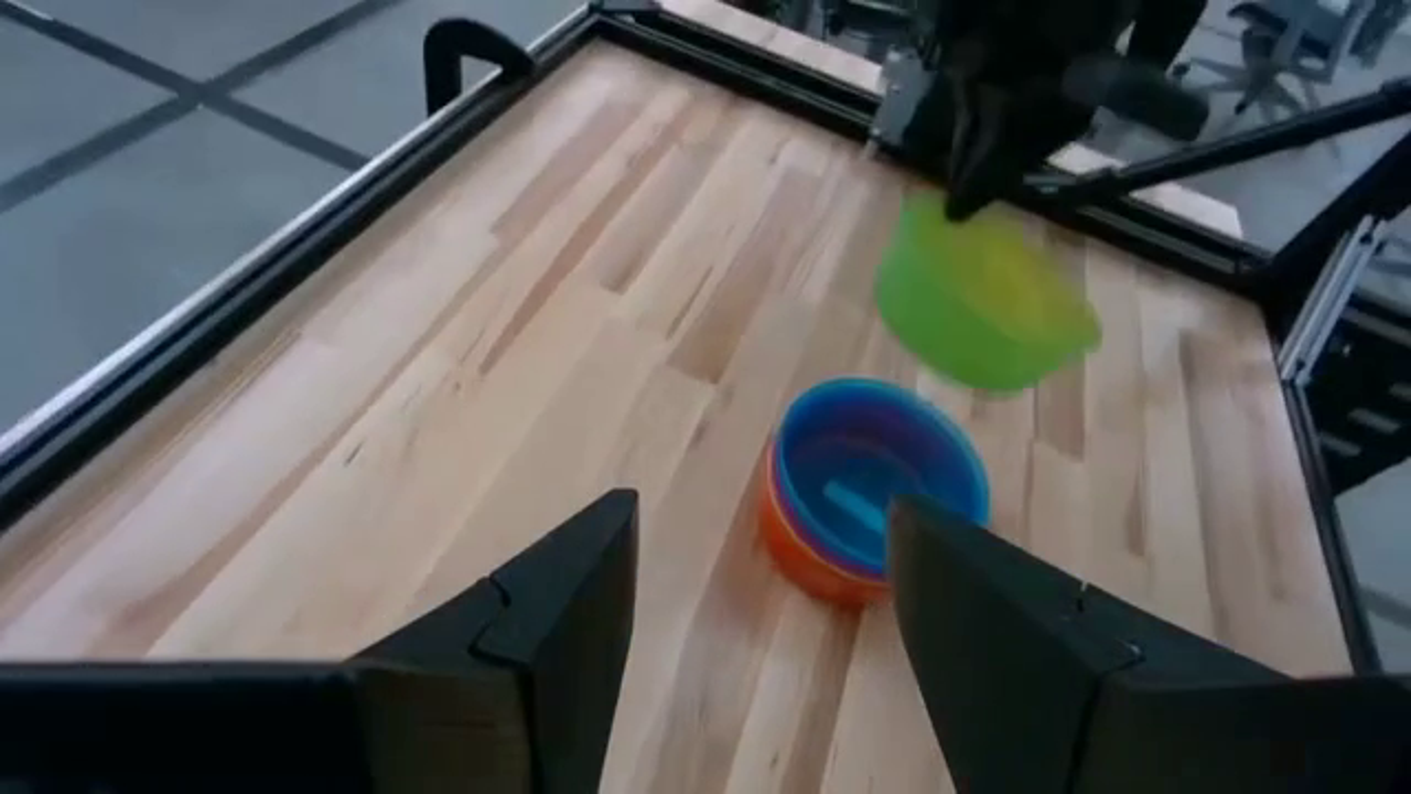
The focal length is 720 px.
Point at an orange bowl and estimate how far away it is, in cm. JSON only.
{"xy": [830, 583], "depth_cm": 39.1}
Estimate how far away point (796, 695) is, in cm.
36.7
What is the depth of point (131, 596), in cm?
32.8
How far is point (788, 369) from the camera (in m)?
0.508
